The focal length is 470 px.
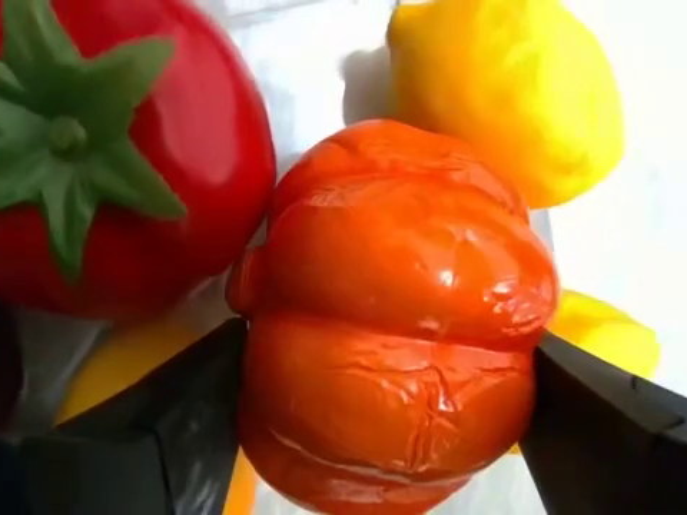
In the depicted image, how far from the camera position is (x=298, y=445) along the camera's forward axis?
0.246ft

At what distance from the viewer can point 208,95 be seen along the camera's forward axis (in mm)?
77

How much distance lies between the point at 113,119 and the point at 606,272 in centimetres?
18.6

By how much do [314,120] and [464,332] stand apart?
96 mm

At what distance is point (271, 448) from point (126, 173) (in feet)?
0.173

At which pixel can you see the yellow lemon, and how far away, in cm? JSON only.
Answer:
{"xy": [511, 86], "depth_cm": 9.9}

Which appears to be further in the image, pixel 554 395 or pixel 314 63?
pixel 314 63

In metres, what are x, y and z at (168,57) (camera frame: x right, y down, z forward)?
(-0.027, -0.030, 0.069)

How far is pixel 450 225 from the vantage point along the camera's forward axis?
7.5 cm

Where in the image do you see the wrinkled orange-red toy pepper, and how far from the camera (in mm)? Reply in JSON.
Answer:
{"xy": [388, 379], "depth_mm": 71}

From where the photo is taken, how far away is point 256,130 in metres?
0.085

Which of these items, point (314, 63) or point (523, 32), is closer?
point (523, 32)

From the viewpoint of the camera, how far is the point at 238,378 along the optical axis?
88 millimetres

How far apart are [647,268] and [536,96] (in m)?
0.134

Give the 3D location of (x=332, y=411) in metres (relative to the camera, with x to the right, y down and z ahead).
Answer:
(-0.002, 0.024, 0.071)

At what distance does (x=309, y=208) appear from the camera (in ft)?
0.249

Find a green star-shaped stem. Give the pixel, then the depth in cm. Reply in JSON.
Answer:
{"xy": [66, 163], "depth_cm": 7.2}

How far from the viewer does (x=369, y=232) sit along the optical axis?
72mm

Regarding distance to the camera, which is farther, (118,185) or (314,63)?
(314,63)

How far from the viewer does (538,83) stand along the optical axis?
9.9cm
